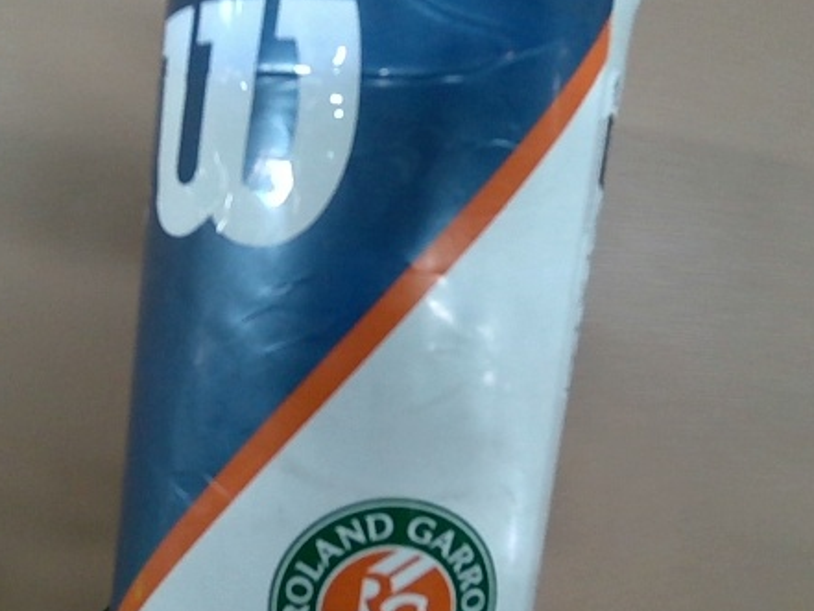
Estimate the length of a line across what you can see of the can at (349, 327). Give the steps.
Real size ≈ 5.8 cm
Opposite edges: (141, 309), (573, 348)
Size in the image = √((573 − 141)² + (348 − 309)²) = 434 px
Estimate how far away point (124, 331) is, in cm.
21.1
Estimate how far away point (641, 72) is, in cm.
19.3
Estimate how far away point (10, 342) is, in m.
0.21
